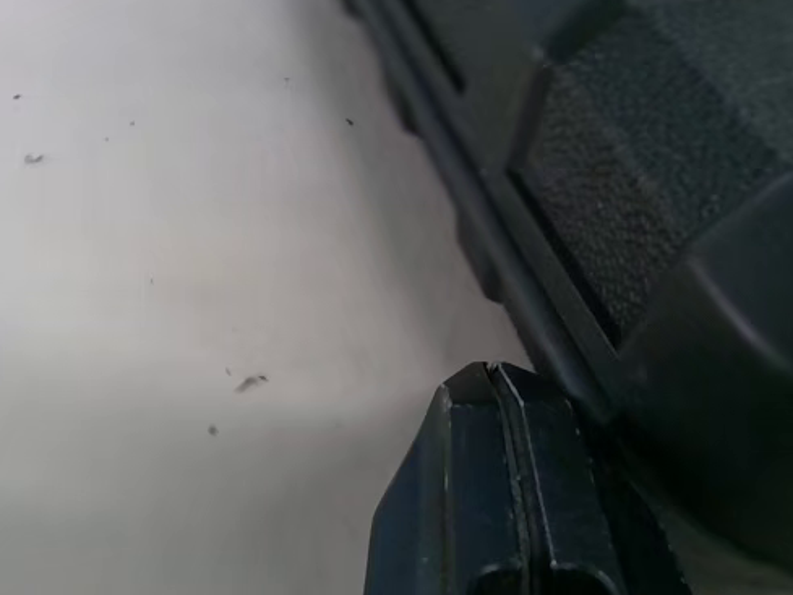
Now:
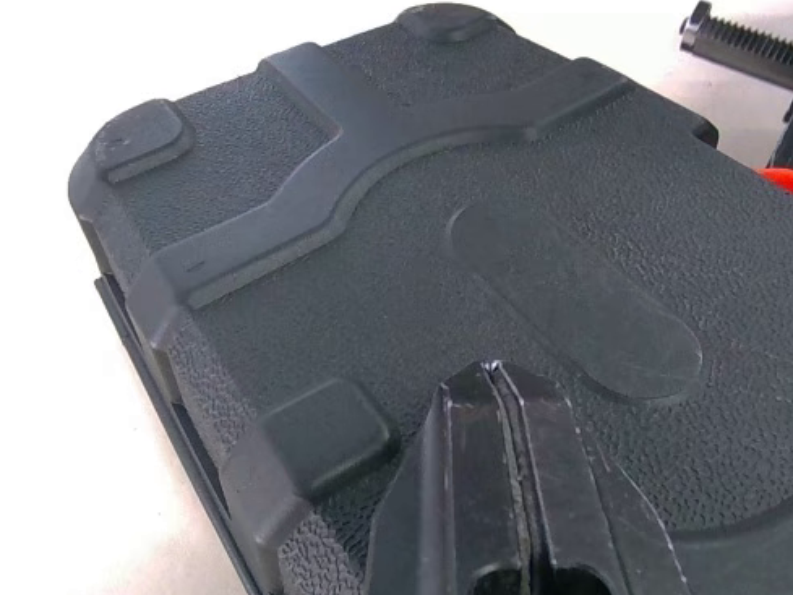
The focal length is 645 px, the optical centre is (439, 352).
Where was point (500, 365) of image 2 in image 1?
moved
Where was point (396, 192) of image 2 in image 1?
out of view
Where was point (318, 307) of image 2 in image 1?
out of view
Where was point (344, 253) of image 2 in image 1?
out of view
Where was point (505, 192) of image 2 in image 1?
out of view
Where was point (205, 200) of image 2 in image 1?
out of view
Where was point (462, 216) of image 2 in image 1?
out of view
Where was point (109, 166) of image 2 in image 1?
out of view
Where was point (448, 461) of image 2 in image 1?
on the gripper
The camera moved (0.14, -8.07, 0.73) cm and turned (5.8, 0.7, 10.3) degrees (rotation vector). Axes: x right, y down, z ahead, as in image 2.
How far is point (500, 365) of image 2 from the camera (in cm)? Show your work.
Same point in image 1: it moved, so can't triangulate
Estimated depth ≈ 9.8 cm
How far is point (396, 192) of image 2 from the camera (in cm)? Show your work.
Same point in image 1: out of view, so can't triangulate
Estimated depth ≈ 13.3 cm
